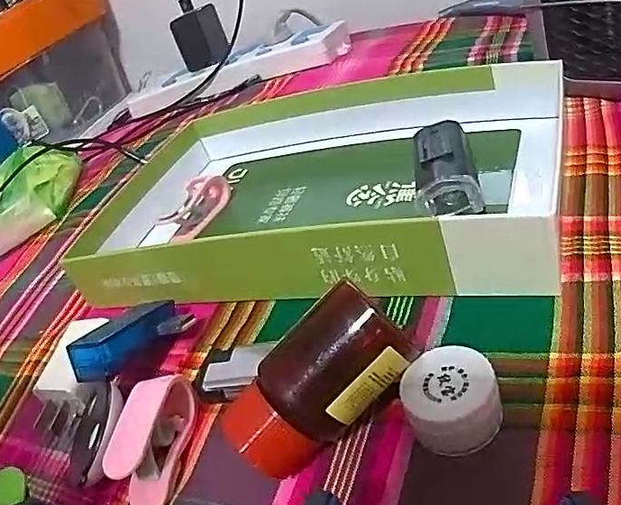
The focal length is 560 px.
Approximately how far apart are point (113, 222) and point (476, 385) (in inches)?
9.40

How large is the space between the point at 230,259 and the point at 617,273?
14.7 cm

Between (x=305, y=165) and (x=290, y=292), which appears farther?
(x=305, y=165)

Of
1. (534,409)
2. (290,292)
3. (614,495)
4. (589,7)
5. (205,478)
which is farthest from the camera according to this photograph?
(589,7)

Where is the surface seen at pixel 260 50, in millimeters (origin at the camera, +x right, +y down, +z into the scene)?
(-59, -209, 547)

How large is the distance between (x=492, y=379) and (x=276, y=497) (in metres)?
0.074

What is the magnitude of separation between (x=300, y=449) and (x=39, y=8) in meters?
0.702

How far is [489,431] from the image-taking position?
0.139 m

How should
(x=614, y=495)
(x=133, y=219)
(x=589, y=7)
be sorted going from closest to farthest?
(x=614, y=495)
(x=589, y=7)
(x=133, y=219)

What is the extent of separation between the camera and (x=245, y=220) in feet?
0.967

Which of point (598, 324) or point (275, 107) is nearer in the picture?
point (598, 324)

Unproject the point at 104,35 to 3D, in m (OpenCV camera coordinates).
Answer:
(-0.324, -0.335, 0.759)

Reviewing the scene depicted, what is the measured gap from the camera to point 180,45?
0.569 m

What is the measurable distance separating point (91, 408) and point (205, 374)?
0.166ft

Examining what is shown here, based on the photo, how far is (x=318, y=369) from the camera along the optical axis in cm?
14.4

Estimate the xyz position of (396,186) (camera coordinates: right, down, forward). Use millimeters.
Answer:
(41, -33, 268)

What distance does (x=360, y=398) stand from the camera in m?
0.148

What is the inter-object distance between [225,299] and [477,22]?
401 mm

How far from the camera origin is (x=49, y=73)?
665mm

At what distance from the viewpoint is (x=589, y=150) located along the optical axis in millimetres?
244

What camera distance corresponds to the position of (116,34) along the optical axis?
782 millimetres

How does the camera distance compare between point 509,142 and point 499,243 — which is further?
point 509,142

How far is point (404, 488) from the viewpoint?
141mm
